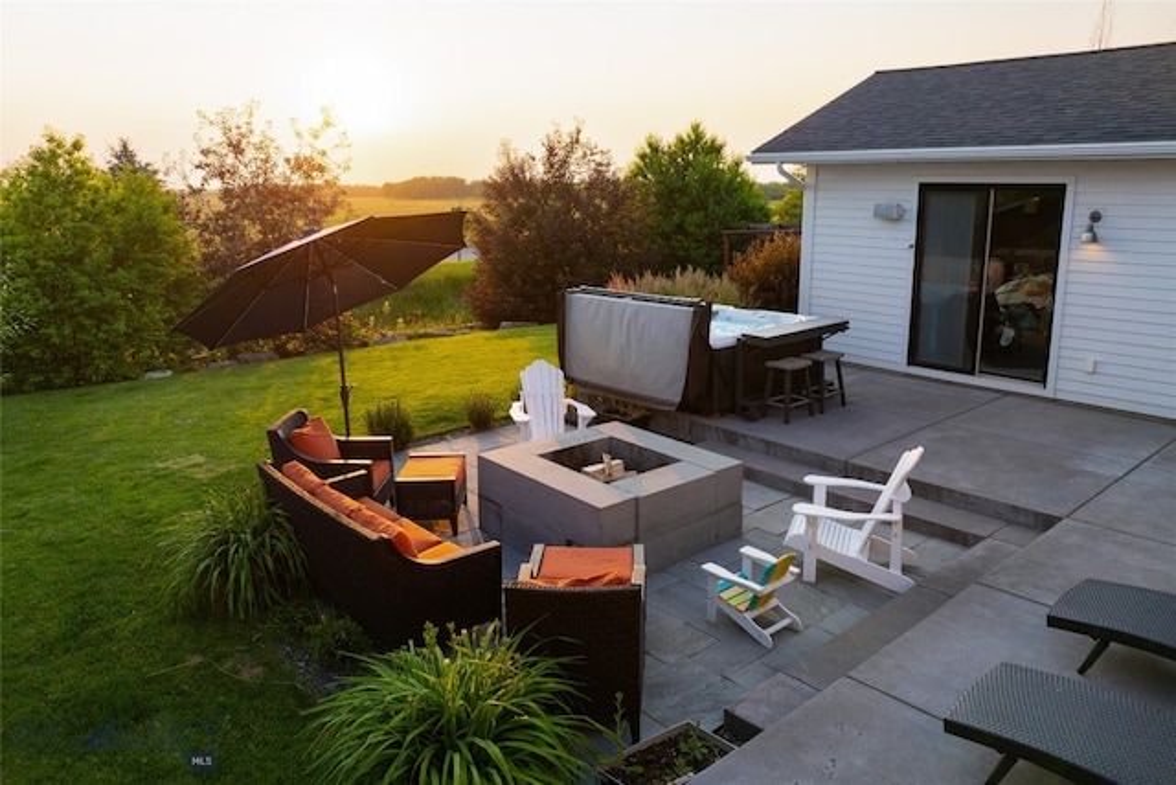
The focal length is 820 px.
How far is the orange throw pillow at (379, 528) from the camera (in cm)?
414.1
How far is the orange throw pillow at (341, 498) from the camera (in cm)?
450.2
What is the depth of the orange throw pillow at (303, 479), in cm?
478.9
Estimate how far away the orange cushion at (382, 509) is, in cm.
514.5
